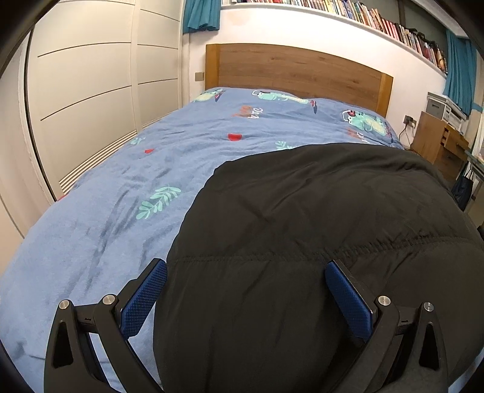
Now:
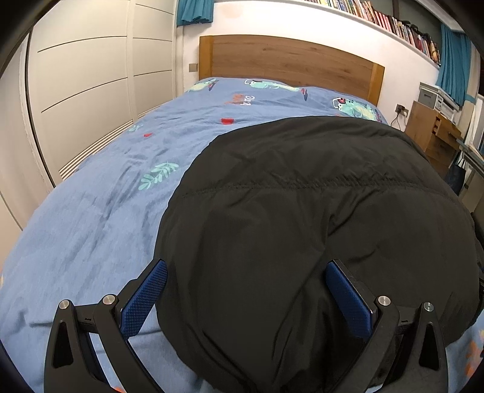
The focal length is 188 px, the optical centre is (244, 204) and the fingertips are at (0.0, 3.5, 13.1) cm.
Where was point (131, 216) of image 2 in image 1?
[127, 252]
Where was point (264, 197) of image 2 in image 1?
[286, 275]
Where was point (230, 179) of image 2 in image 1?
[242, 245]
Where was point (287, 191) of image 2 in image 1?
[313, 265]
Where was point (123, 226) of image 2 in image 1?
[119, 263]
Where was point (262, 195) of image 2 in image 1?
[284, 273]
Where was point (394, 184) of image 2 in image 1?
[427, 242]
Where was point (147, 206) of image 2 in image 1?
[145, 244]
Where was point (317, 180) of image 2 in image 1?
[347, 247]
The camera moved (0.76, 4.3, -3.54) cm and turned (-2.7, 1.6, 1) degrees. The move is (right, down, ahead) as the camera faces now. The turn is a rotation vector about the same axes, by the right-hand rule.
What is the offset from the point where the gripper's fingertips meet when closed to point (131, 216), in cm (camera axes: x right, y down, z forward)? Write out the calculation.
Match in image 1: (127, 252)
Lens distortion: too large to triangulate
Estimated depth ≈ 25.9 cm
Right of the camera ≈ -18.0 cm
Down from the camera ≈ 1.8 cm
Offset = (right, down, depth) - fingertips = (-18.0, 1.8, 25.9) - (0.0, 3.5, 13.1) = (-18.0, -1.7, 12.8) cm
Between the fingers? no
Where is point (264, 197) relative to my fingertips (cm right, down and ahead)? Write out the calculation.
Match in image 1: (286, 275)
Lens distortion: small
With the camera's turn undone = (286, 275) rotated by (2.7, -1.6, -1) degrees = (281, 264)
Parallax in y = 264 - 197 = 67 px
Pixels from centre = 264 - 204 = 60 px
Depth = (focal length * move down - pixels from centre * move ahead) / parallax = (188 * 4.3 - 60 * (-3.54)) / 67 = (808.4 - (-212.4)) / 67 = 1020.8 / 67 = 15.2 cm
Right of the camera = (x - centre x) * depth / focal length = (264 - 244) * 15.2 / 188 = 1.6 cm
Down from the camera = (y - centre y) * depth / focal length = (197 - 204) * 15.2 / 188 = -0.6 cm
Offset = (right, down, depth) - fingertips = (1.6, -0.6, 15.2) - (0.0, 3.5, 13.1) = (1.6, -4.1, 2.1) cm
Between the fingers? no
